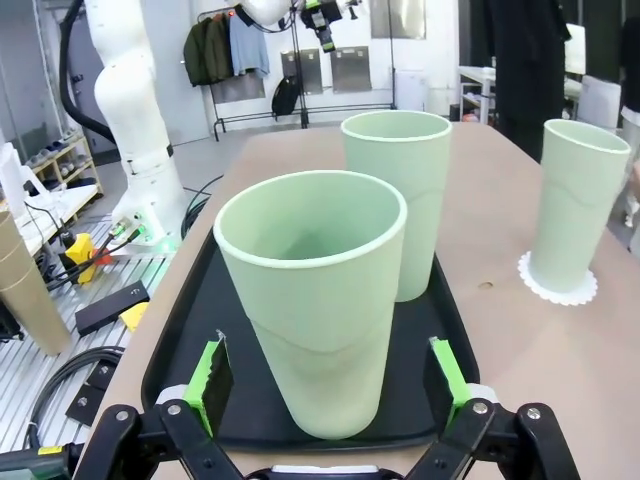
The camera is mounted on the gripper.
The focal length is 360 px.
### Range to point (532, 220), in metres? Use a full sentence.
The camera sees point (532, 220) at a depth of 0.425 metres.

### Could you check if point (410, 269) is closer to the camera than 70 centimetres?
yes

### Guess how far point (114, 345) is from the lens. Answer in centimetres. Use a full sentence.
The z-distance from the camera to point (114, 345) is 50.0 centimetres.

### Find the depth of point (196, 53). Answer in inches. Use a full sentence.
From where the picture was taken, point (196, 53) is about 128.5 inches away.

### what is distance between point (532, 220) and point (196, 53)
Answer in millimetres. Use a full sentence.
Measured point to point, point (532, 220) and point (196, 53) are 3833 millimetres apart.

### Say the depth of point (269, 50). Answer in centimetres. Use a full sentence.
The range from the camera to point (269, 50) is 347.0 centimetres.

